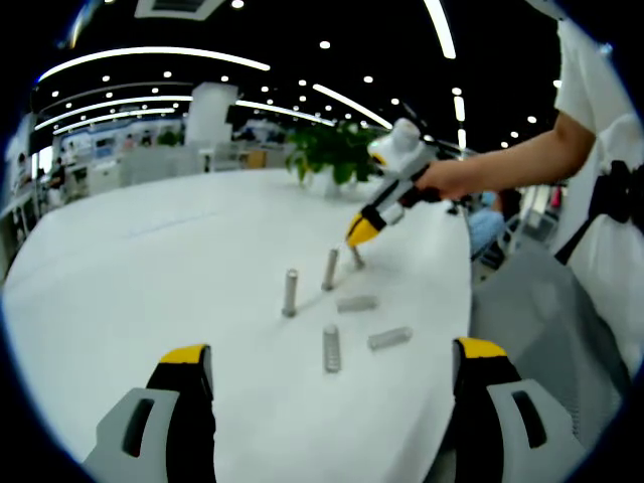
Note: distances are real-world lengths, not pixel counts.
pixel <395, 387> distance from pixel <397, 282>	196 mm
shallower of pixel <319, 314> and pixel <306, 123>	Pixel <319, 314>
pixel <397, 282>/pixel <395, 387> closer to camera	Pixel <395, 387>
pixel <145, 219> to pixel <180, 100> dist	5528 mm
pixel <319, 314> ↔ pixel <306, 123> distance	6039 mm
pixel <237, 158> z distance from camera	2790 mm
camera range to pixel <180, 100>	3308 mm
